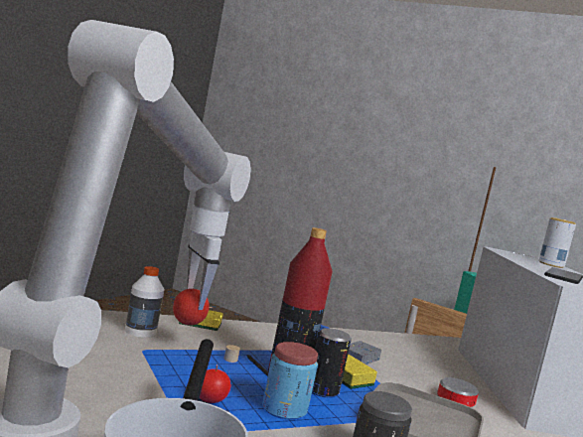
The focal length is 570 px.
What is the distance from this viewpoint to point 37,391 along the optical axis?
77.9cm

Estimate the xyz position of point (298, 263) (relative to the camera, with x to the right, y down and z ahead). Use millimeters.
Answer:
(14, 90, 1140)

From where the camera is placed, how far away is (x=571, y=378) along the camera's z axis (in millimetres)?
1116

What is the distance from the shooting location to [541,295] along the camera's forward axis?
116.6 cm

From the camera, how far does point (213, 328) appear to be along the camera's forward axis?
1.383 metres

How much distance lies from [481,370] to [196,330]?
2.326ft

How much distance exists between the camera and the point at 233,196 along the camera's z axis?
116.0 centimetres

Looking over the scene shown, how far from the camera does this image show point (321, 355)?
3.634ft

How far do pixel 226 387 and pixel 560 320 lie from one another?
66.1cm

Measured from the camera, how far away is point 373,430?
2.840 feet

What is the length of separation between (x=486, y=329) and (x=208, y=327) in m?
0.694

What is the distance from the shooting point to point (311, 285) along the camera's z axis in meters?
1.130

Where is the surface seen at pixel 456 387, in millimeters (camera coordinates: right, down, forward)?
(351, 363, 1195)

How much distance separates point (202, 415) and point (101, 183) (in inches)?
13.44

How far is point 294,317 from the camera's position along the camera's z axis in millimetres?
1140

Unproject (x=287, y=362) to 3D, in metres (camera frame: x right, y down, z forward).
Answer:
(-0.007, 0.246, 0.983)
